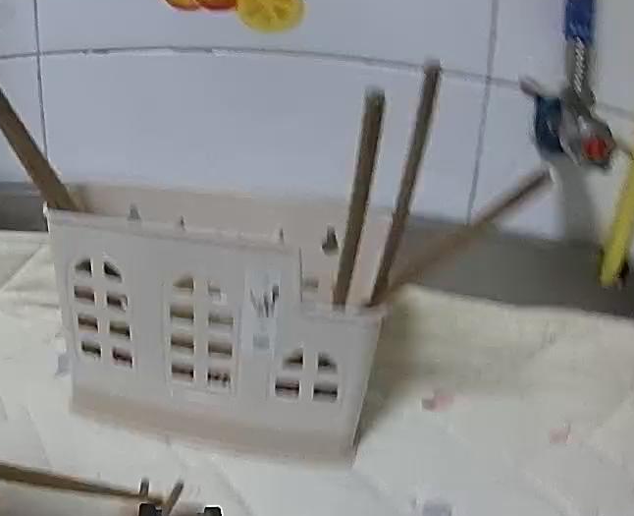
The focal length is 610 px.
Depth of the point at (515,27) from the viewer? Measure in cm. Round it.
About 40 cm
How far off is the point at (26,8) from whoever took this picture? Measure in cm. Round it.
About 40 cm
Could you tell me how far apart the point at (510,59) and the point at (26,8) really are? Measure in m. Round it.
About 0.36 m
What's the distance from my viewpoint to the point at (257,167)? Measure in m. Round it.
About 0.45 m
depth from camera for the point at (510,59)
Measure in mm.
About 407 mm
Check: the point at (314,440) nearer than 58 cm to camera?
Yep
